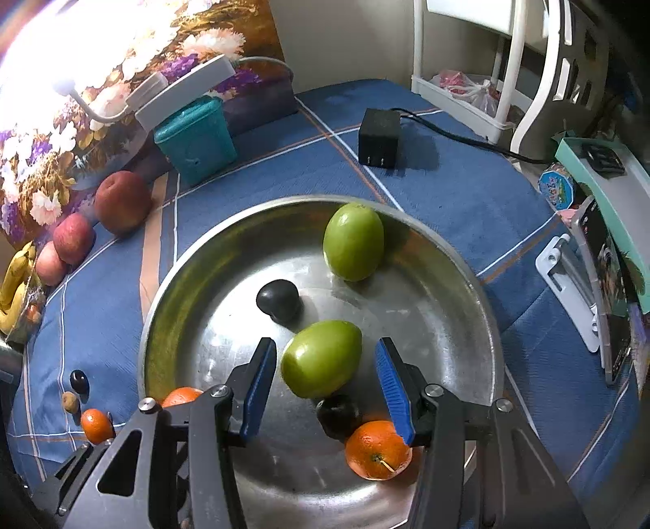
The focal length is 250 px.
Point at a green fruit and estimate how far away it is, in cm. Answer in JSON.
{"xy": [321, 357], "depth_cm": 12.3}
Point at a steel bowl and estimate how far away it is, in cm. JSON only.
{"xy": [204, 326], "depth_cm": 17.7}
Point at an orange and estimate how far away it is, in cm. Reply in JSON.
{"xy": [378, 454], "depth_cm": 10.4}
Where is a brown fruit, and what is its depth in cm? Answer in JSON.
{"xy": [122, 199], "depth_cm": 20.5}
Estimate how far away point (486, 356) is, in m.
0.118
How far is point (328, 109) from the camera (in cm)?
30.2
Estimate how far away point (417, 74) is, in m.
0.340
